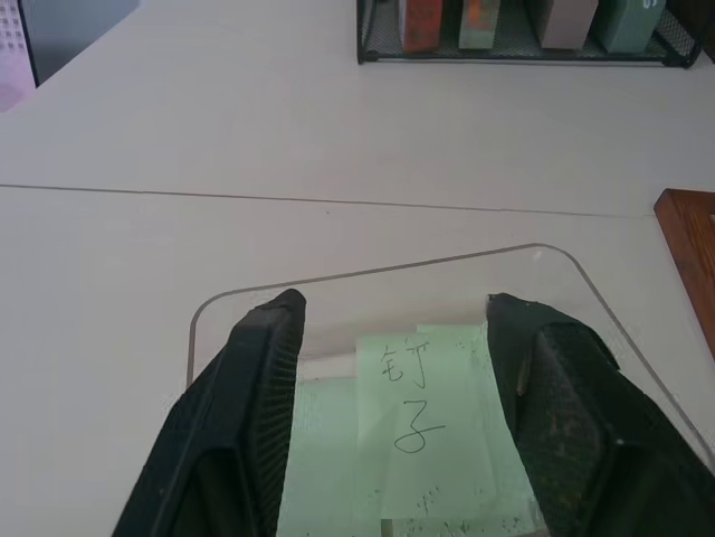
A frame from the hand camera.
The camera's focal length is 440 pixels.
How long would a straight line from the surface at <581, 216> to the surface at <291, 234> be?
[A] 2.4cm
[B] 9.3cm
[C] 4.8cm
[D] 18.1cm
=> D
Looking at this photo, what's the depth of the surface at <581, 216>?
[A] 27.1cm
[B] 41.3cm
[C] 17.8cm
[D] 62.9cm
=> A
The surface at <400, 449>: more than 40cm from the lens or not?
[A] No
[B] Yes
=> A
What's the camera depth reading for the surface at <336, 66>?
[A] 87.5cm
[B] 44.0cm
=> B
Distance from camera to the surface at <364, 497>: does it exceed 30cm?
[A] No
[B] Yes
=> A
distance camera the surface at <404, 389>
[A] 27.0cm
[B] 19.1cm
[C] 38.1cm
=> B
